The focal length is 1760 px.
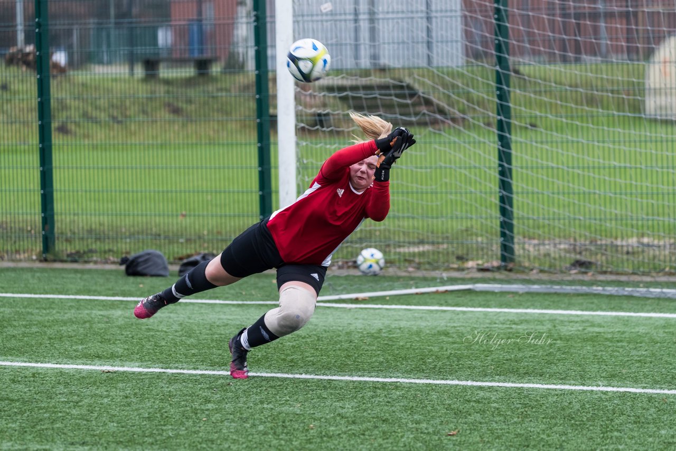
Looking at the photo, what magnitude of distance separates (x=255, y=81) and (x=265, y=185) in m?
1.10

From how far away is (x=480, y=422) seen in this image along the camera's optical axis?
28.7ft

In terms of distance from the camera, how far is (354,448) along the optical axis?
26.3ft

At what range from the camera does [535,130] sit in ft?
57.2

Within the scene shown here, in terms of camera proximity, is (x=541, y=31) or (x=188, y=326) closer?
(x=188, y=326)

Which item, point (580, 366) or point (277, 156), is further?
point (277, 156)

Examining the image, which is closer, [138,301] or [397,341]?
[397,341]

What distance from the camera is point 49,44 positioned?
1959 cm

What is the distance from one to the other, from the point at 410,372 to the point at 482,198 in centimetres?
752

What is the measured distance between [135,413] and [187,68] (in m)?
9.92

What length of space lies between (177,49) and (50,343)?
23.2 ft

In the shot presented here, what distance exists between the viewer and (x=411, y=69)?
17.7 metres

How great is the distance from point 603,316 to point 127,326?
12.2 feet

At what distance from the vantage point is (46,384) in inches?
400

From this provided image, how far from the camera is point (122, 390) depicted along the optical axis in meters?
9.92

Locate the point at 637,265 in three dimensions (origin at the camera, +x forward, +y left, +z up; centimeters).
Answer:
(1750, -298, -40)

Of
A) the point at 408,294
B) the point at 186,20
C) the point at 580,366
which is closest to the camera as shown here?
the point at 580,366

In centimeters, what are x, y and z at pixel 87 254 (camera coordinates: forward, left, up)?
(1980, 281, -33)

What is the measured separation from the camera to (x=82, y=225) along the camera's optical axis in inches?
789

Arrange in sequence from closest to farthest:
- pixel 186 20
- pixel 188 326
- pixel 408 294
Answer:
pixel 188 326 → pixel 408 294 → pixel 186 20

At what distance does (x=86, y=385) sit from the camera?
10.1 metres

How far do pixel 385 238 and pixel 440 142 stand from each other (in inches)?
54.2

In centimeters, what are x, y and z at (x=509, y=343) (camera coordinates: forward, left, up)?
(1210, -118, -81)
